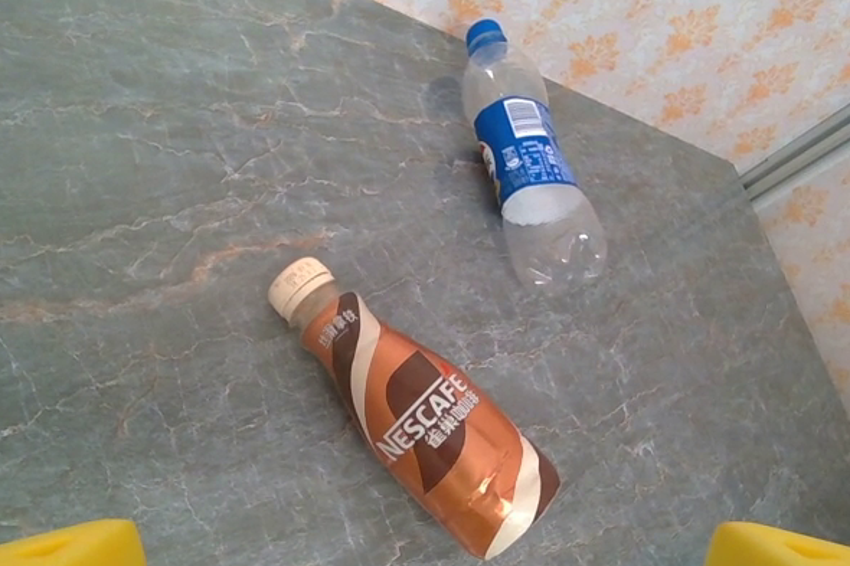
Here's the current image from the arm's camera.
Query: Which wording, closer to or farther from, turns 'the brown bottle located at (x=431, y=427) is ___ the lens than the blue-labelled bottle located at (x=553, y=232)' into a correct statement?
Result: Closer to
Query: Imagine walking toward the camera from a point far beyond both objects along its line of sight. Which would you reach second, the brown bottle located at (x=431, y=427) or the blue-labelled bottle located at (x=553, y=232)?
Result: The brown bottle
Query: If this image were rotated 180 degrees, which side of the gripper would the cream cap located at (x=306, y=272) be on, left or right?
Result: Right
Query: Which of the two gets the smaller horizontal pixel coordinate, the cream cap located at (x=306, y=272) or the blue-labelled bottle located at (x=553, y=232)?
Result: The cream cap
